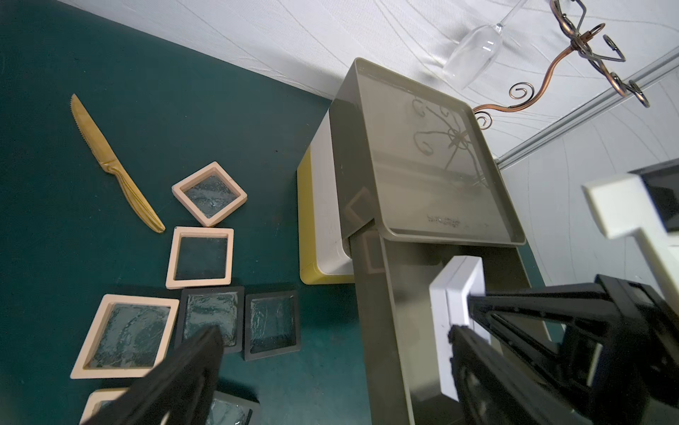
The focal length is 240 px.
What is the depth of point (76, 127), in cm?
30.8
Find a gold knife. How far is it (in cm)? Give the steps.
Position in the image: (93, 136)
Edge pixels: (70, 104), (157, 232)
Size in pixels = sqrt((157 - 70)^2 + (232 - 104)^2) = 155 px
Actual size: about 20.5 cm
Distance = focal length * actual size / size in pixels = 240 * 20.5 / 155 = 31.7 cm
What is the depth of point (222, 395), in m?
0.259
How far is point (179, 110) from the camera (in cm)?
38.0
